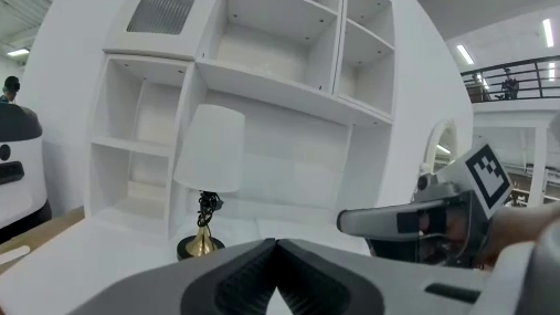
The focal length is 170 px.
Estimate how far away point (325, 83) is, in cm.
50.6
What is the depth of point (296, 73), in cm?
68.7
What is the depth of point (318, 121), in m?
0.754
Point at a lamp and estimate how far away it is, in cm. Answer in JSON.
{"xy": [205, 176], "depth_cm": 31.4}
